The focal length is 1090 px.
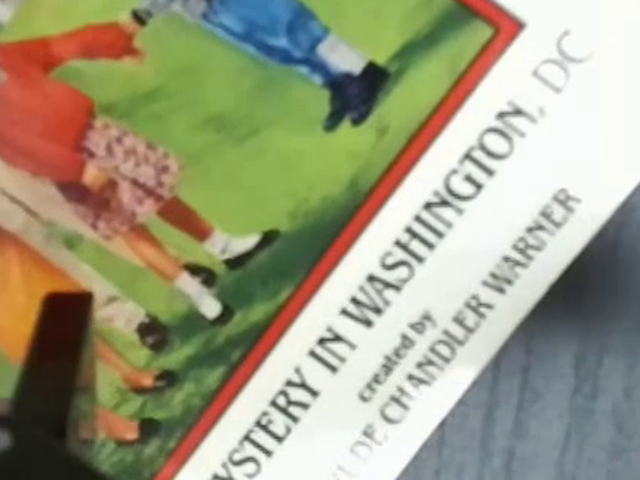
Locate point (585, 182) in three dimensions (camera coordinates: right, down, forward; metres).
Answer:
(0.044, -0.010, 0.191)

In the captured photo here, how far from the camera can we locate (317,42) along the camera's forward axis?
7.22 inches

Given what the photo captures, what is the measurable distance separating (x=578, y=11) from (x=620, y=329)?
0.182 feet

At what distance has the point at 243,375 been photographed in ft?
0.63

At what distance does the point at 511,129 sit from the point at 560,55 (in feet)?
0.05

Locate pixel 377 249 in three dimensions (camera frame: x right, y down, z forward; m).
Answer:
(0.009, 0.002, 0.190)

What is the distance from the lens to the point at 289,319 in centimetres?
19.0

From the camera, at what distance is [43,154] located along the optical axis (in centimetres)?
18.2

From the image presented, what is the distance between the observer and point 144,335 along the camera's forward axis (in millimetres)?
189

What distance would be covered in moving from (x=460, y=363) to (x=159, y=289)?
5.4 cm

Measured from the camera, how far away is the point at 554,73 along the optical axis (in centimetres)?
18.8

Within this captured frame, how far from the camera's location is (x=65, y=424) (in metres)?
0.12

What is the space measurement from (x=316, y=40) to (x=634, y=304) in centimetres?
7.2

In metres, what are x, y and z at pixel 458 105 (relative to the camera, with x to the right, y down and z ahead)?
(0.023, -0.023, 0.187)

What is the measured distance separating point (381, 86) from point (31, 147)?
6.0cm

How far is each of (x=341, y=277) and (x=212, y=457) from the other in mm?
39

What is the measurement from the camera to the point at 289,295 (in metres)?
0.19

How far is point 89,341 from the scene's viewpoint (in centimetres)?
14.7
